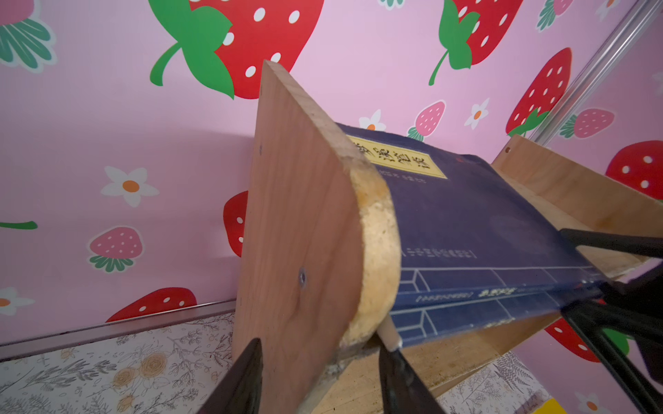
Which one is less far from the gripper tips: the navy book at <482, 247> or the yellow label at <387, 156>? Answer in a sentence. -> That would be the navy book.
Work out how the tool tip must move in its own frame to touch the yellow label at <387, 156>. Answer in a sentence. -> The gripper should go 5.0 cm right, 5.0 cm up and 10.7 cm forward.
